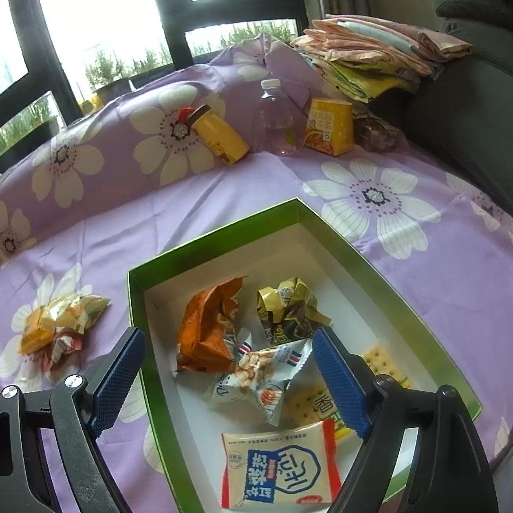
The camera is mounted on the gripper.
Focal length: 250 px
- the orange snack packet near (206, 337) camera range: 0.20 metres
